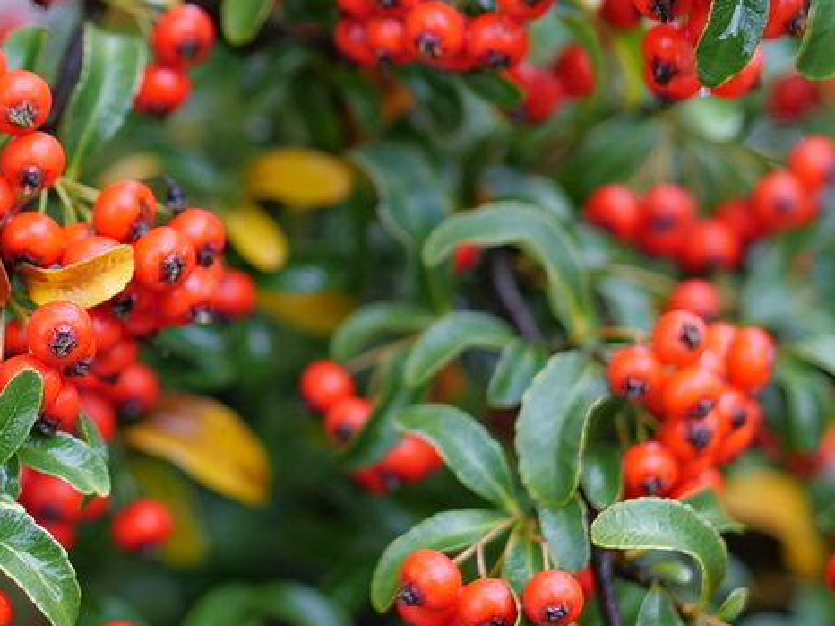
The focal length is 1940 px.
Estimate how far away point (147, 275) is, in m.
0.212
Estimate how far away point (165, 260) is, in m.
0.212
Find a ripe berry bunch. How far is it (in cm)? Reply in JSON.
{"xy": [724, 223], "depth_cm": 27.9}
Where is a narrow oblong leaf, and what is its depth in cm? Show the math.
Location: (558, 426)
Edge pixels: (540, 504), (576, 352)
Apparent span = √((576 - 540)² + (504 - 352)²) = 156 px
Physical span ≈ 1.8 cm
Distance = focal length × physical span / apparent span = 1940 × 1.8 / 156 = 22.4 cm
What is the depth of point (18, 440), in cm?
19.9
